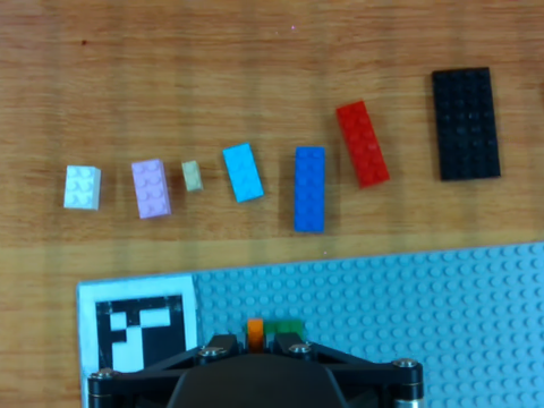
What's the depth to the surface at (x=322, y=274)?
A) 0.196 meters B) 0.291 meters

B

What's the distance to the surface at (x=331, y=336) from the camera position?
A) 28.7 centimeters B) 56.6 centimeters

A

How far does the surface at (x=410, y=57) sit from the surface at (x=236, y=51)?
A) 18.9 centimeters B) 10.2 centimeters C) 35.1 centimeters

B

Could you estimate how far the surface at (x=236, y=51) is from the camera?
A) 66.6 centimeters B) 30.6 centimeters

B

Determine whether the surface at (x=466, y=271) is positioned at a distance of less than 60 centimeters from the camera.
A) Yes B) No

A

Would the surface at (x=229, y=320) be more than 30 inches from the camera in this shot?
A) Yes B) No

B

